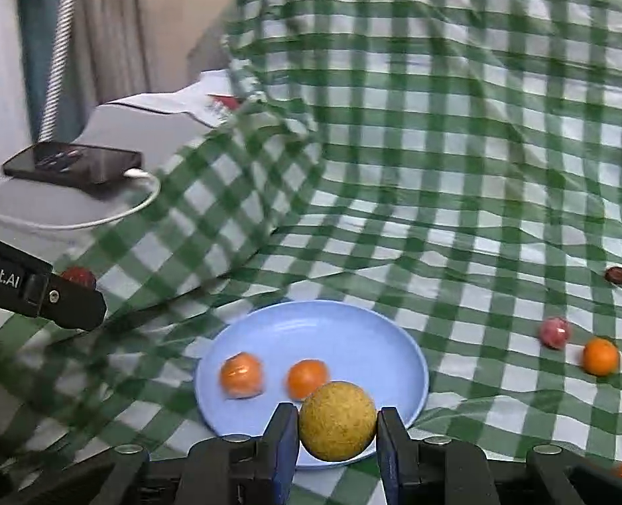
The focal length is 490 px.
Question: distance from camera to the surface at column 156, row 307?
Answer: Approx. 19.1 in.

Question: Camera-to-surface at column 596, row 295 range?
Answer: Approx. 20.4 in.

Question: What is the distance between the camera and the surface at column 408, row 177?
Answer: Approx. 28.4 in.

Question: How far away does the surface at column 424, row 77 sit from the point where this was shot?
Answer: Approx. 27.5 in.

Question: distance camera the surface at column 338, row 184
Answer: Approx. 30.1 in.

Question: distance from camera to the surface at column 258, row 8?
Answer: Approx. 30.5 in.

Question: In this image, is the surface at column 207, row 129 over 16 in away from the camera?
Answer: Yes.

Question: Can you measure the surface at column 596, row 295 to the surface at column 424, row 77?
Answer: Approx. 15.7 in.

